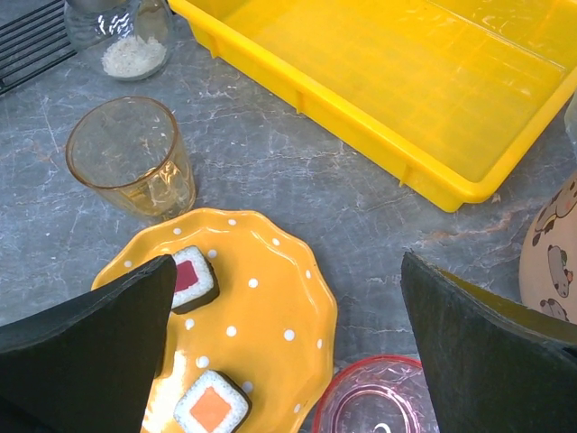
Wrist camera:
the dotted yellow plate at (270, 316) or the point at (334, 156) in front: The dotted yellow plate at (270, 316)
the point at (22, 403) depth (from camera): 6.6 cm
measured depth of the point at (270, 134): 39.0 cm
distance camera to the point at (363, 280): 32.1 cm
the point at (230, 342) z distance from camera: 29.7 cm
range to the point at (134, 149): 33.7 cm
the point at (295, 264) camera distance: 31.8 cm
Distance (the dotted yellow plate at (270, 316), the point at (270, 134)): 18.1 cm
